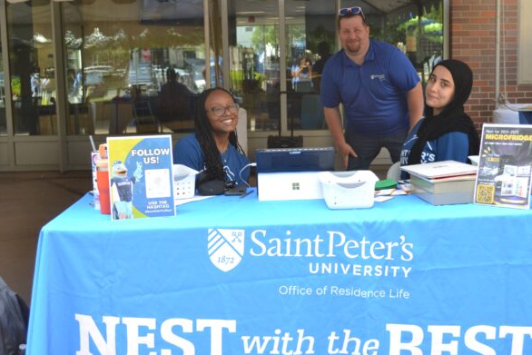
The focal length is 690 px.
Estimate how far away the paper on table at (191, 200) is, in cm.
296.8
